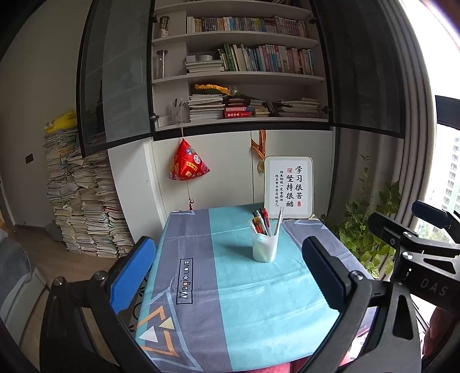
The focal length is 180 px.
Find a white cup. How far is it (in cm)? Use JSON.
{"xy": [264, 245], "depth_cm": 43.0}
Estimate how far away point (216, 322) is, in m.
0.287
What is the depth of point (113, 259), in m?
1.089
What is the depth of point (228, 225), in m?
0.641
